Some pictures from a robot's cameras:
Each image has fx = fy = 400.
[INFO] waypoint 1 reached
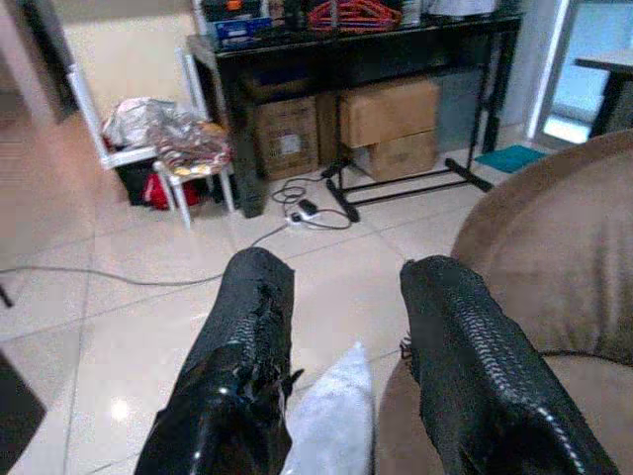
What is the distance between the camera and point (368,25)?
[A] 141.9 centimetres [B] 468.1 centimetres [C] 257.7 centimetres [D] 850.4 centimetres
A
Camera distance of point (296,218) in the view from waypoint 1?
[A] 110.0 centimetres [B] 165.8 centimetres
B
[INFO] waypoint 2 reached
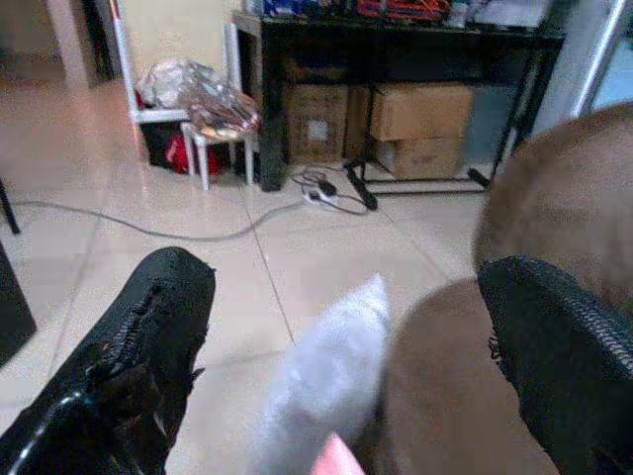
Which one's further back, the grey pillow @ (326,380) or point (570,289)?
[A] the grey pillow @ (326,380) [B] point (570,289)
A
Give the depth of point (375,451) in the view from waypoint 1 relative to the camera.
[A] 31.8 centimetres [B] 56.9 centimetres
B
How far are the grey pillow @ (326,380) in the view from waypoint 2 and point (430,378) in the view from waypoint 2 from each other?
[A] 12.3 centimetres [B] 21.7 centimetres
A
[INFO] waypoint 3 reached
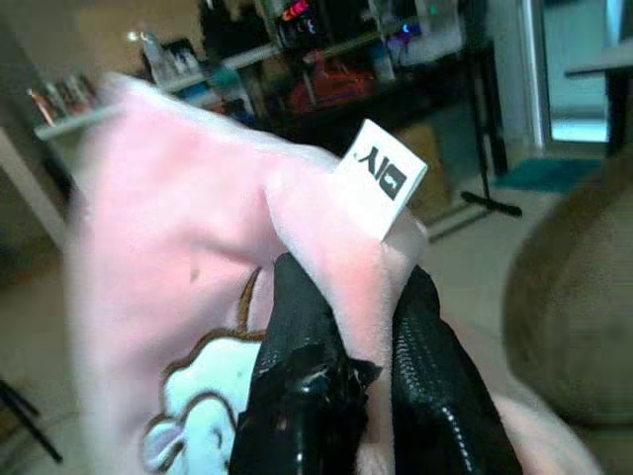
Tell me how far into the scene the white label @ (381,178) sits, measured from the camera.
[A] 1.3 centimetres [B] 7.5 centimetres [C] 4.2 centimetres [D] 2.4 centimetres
B
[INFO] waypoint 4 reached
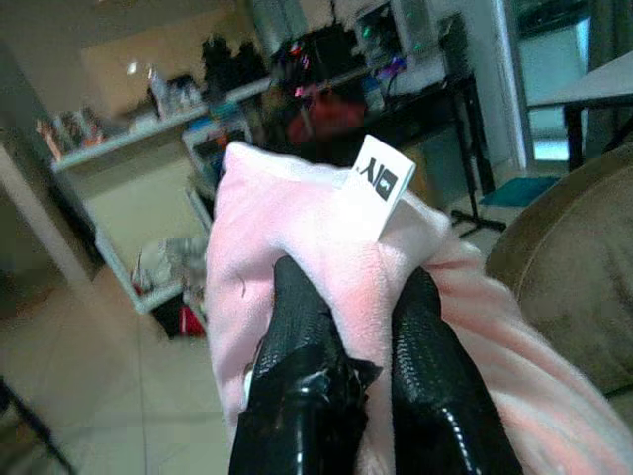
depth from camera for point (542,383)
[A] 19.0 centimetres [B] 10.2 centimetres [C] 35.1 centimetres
B
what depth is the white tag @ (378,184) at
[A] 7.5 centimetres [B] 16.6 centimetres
A
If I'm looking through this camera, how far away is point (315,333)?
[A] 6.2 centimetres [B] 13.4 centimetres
A
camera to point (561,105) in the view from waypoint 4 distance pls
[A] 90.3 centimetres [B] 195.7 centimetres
A
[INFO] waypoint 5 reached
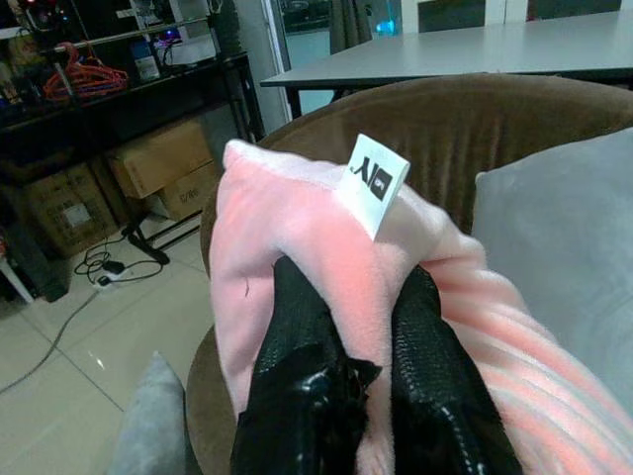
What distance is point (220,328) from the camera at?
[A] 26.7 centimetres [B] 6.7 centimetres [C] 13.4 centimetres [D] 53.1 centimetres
C
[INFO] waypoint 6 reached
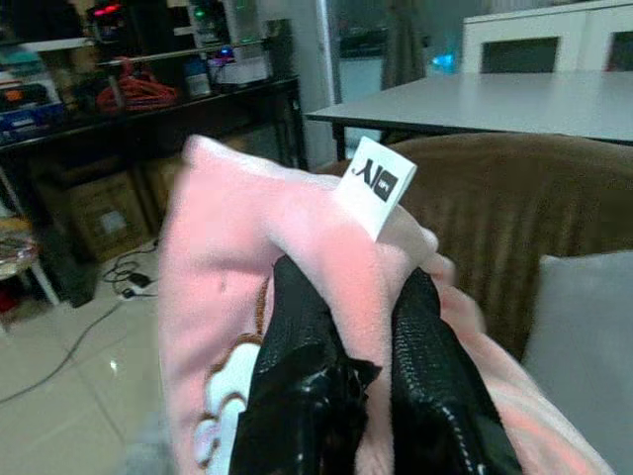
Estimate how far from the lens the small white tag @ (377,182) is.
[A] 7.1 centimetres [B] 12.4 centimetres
A
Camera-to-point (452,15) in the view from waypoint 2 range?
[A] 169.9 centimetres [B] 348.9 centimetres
A
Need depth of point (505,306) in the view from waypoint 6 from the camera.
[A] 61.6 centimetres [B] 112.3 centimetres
A
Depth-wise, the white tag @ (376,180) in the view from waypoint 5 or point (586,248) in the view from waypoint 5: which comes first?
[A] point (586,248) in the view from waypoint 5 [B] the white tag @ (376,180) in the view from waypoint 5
B
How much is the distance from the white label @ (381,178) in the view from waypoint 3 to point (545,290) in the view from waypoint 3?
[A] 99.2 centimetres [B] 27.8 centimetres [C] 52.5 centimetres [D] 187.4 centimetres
C
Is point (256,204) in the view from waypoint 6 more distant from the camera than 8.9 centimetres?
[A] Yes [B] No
A
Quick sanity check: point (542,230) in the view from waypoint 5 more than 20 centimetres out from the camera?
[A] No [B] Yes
B
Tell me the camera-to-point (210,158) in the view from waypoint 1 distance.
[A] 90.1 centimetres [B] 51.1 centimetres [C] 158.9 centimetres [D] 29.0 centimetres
C
